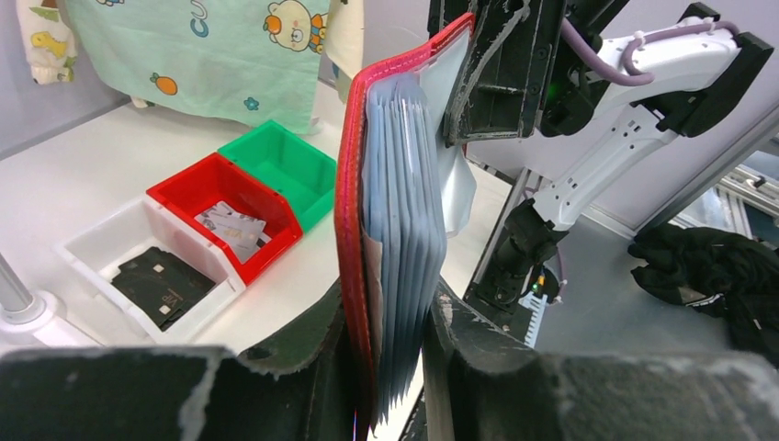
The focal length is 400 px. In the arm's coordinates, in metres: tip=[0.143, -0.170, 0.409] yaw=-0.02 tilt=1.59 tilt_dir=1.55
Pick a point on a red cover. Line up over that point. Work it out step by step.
Red cover: at (410, 60)
Spot straight below the gripper: below the picture
Offset right in the picture: about -0.010 m
Offset up in the picture: about 0.031 m
Picture right, in the arm's axes = (cos(yaw), sin(yaw)) = (cos(-0.02), sin(-0.02)) = (1.000, -0.020)
Picture up, in the arm's axes = (-sin(yaw), cos(yaw)) = (0.020, 1.000)
Move = offset right * picture right + offset up * picture up = -0.010 * (1.000, -0.020) + 0.031 * (0.020, 1.000) = (-0.009, 0.031) m
New position = tip + move = (0.143, -0.170) + (-0.009, 0.031) = (0.134, -0.139) m
Distance to move = sqrt((-0.009)^2 + 0.031^2) = 0.032 m
Lined up before the move (within 0.02 m)? 0.032 >= 0.02, so no
